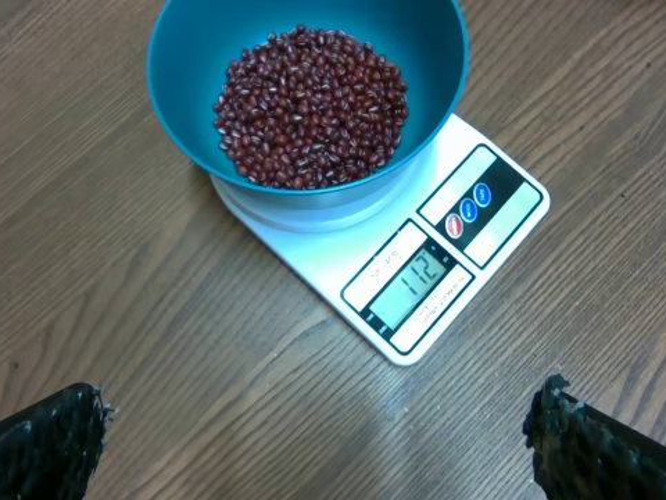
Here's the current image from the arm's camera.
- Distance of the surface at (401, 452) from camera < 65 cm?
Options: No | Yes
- Yes
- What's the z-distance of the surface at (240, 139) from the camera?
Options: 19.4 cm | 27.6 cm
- 27.6 cm
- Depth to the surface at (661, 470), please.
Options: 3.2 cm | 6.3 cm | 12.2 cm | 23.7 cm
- 6.3 cm
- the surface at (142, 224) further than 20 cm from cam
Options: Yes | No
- Yes
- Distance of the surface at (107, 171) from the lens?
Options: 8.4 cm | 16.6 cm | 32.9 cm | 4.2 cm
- 32.9 cm
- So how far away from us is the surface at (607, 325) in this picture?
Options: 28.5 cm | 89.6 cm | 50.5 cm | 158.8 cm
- 28.5 cm
